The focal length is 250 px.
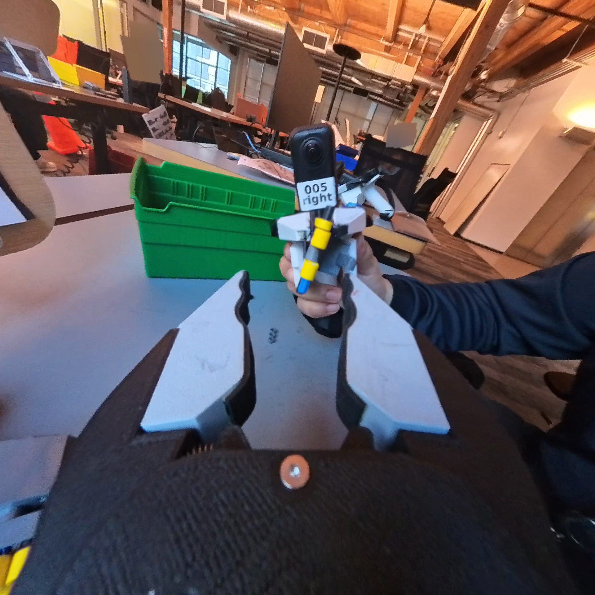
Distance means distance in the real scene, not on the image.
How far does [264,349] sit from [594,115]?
263.73 inches

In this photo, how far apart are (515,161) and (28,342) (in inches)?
256.77

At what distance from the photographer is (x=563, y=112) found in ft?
13.36

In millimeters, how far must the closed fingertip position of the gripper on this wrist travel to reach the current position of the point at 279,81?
1183

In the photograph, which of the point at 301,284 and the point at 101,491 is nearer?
the point at 101,491

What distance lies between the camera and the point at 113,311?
0.26 m

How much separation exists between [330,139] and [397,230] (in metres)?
0.40

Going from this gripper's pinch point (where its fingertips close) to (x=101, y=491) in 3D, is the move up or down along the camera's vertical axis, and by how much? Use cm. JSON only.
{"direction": "down", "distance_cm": 5.4}

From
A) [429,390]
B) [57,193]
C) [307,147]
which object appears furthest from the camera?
[57,193]

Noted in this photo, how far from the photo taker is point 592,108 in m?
3.94

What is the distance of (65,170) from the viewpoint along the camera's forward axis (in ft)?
6.90

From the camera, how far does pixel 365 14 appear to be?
4972 millimetres

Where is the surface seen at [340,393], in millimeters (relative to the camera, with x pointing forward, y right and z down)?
(76, 13, 29)

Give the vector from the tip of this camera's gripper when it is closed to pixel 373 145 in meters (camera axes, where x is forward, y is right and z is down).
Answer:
(1.453, 0.488, -0.961)

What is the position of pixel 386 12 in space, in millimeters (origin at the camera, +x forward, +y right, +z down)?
(4732, 1695, -5408)

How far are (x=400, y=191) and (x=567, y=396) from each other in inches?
62.61

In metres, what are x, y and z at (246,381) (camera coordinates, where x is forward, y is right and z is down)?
(0.072, -0.015, 0.024)

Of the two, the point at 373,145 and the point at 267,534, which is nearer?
the point at 267,534

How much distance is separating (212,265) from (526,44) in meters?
6.69

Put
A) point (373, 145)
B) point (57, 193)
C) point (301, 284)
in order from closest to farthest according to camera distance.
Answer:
point (301, 284) < point (57, 193) < point (373, 145)

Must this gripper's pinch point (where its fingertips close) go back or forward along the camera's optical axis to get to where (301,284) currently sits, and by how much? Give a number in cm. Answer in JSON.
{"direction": "back", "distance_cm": 2.6}

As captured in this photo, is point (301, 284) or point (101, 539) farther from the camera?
point (301, 284)

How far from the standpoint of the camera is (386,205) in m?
0.65

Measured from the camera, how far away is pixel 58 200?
414mm

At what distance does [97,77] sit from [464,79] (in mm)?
3609

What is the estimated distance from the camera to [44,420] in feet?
0.54

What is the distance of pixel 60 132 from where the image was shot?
2.28 meters
